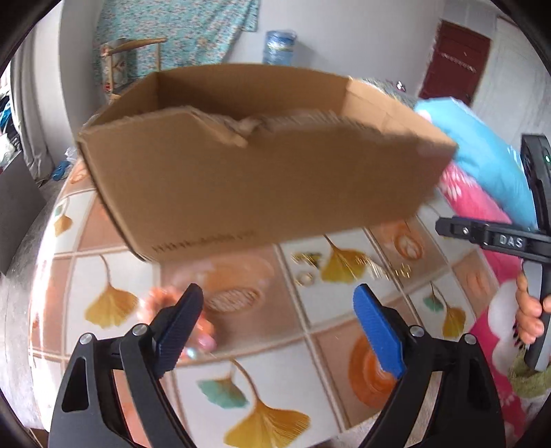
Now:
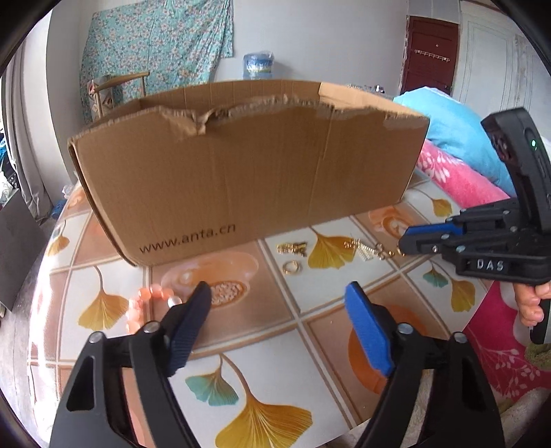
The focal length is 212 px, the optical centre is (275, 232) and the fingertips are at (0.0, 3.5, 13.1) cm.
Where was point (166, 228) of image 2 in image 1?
[182, 230]
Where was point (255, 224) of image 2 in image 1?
[274, 231]
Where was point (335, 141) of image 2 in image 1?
[368, 163]
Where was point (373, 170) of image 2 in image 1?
[395, 190]
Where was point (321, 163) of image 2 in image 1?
[348, 182]
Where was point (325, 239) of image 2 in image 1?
[339, 252]
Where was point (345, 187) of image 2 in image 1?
[365, 204]
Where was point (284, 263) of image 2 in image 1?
[298, 274]
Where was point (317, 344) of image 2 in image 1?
[322, 358]
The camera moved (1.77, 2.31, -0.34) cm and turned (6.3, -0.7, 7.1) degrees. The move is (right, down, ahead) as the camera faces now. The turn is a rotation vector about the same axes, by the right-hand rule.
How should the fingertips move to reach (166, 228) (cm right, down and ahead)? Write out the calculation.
Match in image 1: (182, 230)
Lens distortion: small
Without the rotation = (182, 230) rotated by (-6.3, 0.7, -7.1) degrees = (186, 265)
Disparity in y = 265 - 228 = 37 px
Pixels from centre = 265 - 232 = 33 px
Depth = (focal length · move down - pixels from centre · move ahead) / disparity = (212 · 2.31 - 33 · (-0.34)) / 37 = (489.72 - (-11.22)) / 37 = 500.94 / 37 = 13.5 cm
Right of the camera ≈ -7.7 cm
Down from the camera ≈ -0.2 cm
Offset = (right, down, depth) - fingertips = (-7.7, -0.2, 13.5) - (0.0, 3.5, 13.1) = (-7.7, -3.7, 0.4) cm
Would the fingertips close on that exact spot? no
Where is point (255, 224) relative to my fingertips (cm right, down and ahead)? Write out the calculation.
Match in image 1: (274, 231)
Lens distortion: small
Without the rotation = (274, 231) rotated by (-6.3, 0.7, -7.1) degrees = (278, 254)
Disparity in y = 254 - 224 = 30 px
Pixels from centre = 254 - 232 = 22 px
Depth = (focal length · move down - pixels from centre · move ahead) / disparity = (212 · 2.31 - 22 · (-0.34)) / 30 = (489.72 - (-7.48)) / 30 = 497.2 / 30 = 16.6 cm
Right of the camera = (x - centre x) · depth / focal length = (255 - 275) · 16.6 / 212 = -1.6 cm
Down from the camera = (y - centre y) · depth / focal length = (224 - 232) · 16.6 / 212 = -0.6 cm
Offset = (right, down, depth) - fingertips = (-1.6, -0.6, 16.6) - (0.0, 3.5, 13.1) = (-1.6, -4.1, 3.5) cm
Would the fingertips close on that exact spot? no
